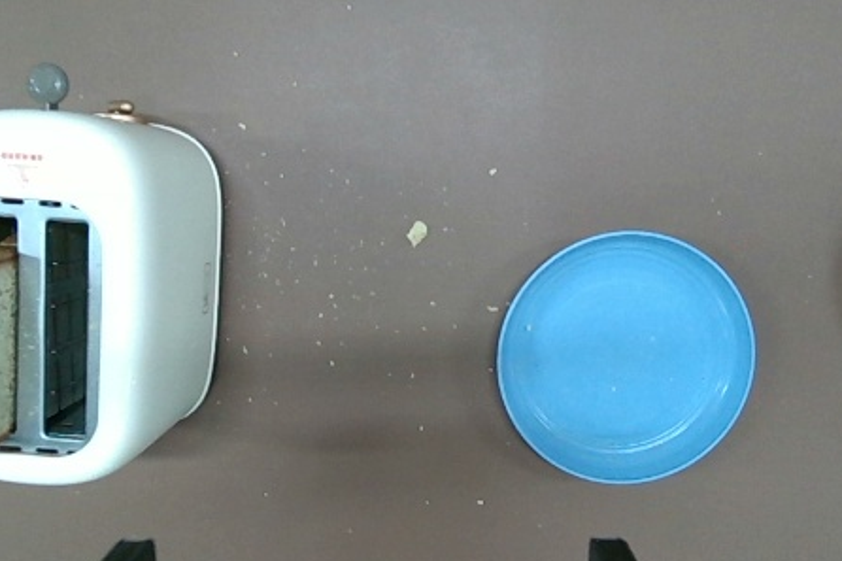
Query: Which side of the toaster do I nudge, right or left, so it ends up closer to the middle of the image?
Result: left
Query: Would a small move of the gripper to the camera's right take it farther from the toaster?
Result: yes
